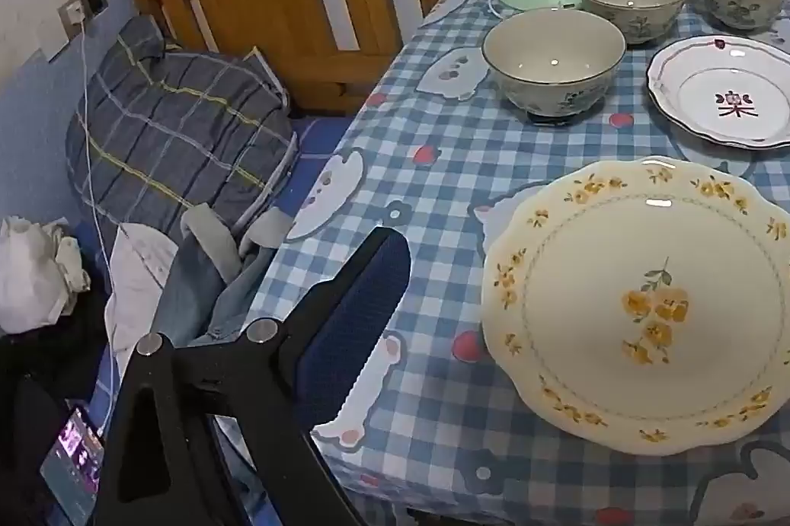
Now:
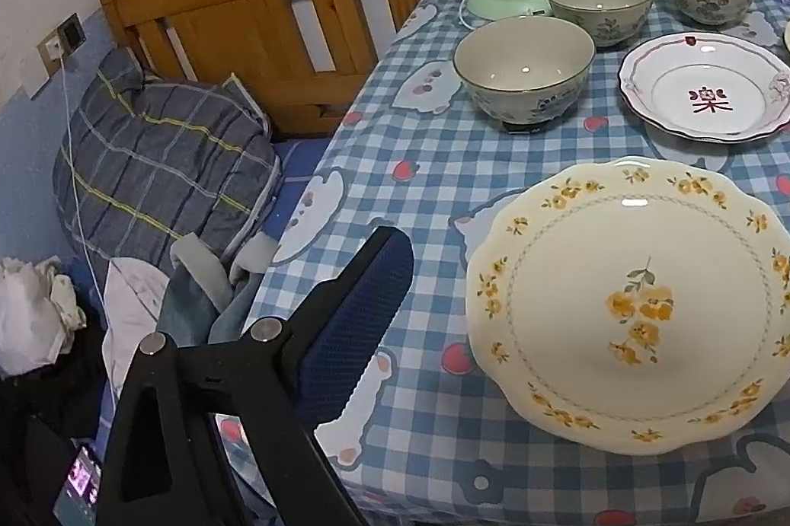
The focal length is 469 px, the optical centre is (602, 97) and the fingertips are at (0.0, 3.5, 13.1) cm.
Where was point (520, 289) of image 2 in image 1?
[537, 282]
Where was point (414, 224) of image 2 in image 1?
[432, 209]
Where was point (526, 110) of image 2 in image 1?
[553, 103]
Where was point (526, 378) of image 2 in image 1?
[537, 371]
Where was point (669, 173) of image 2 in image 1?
[692, 175]
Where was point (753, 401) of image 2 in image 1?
[761, 408]
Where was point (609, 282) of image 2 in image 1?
[625, 279]
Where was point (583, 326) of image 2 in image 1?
[598, 323]
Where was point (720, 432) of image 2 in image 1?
[727, 437]
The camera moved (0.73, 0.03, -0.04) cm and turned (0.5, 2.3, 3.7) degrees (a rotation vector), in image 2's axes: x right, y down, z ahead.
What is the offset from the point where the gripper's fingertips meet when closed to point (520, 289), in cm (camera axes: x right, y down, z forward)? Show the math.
Match in image 1: (537, 282)
Lens distortion: too large to triangulate
Estimated depth ≈ 28.5 cm
Right of the camera ≈ -5.4 cm
Down from the camera ≈ 12.6 cm
From the fingertips = (right, down, depth) - fingertips = (-5.4, 12.6, 28.5) - (0.0, 3.5, 13.1) = (-5.4, 9.1, 15.4) cm
Would the fingertips close on that exact spot? no
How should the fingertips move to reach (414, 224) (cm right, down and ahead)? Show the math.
Match in image 1: (432, 209)
Lens distortion: too large to triangulate
Estimated depth ≈ 34.3 cm
Right of the camera ≈ -15.1 cm
Down from the camera ≈ 10.1 cm
From the fingertips = (right, down, depth) - fingertips = (-15.1, 10.1, 34.3) - (0.0, 3.5, 13.1) = (-15.1, 6.6, 21.2) cm
Would the fingertips close on that exact spot? no
